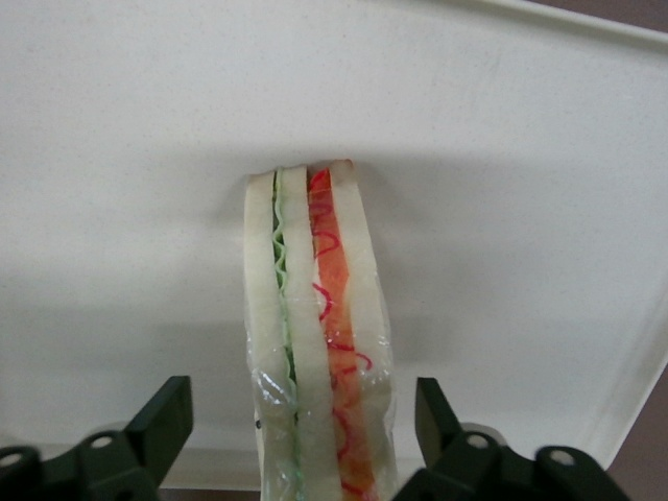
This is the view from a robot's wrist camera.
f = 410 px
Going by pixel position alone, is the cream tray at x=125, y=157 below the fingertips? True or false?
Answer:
false
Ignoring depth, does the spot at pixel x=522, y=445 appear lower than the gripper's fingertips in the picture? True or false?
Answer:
true
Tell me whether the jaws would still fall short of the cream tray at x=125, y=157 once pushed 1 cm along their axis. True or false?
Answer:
true
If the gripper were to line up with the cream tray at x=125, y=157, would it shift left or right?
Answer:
left
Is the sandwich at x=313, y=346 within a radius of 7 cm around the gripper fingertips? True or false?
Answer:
true
